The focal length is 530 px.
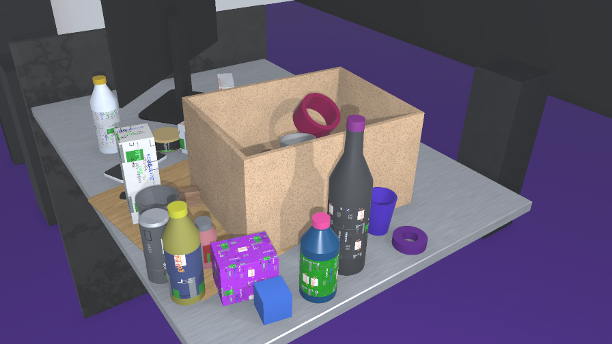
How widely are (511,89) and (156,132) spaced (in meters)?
1.448

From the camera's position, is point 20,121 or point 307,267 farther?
point 20,121

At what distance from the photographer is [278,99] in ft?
4.010

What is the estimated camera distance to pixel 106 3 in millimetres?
1168

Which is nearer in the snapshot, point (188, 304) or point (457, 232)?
point (188, 304)

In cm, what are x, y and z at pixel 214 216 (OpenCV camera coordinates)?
(-19.4, 9.3, 111.7)

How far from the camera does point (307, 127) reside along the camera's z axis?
1.147 m

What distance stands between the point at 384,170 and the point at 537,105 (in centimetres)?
143.6

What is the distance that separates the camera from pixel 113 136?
1.323 m

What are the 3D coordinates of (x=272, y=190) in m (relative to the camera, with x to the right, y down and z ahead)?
(-0.059, 0.034, 0.950)

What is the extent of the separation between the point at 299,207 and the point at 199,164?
255 mm

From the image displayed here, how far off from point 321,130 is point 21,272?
171.1cm

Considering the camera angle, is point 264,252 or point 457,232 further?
point 457,232

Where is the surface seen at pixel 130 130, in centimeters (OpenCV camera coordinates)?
(-34.3, -8.2, 103.7)

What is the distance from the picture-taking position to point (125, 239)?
105.0cm

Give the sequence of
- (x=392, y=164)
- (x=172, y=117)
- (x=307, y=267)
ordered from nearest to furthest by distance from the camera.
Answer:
(x=307, y=267) → (x=392, y=164) → (x=172, y=117)

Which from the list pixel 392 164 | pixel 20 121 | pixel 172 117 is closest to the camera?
pixel 392 164

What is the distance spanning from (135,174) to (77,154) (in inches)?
15.25

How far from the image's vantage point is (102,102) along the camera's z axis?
1272 mm

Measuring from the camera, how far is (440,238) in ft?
3.530

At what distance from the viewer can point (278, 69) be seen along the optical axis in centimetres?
188.1

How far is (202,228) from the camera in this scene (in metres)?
0.939

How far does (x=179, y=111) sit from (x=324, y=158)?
70.8 centimetres
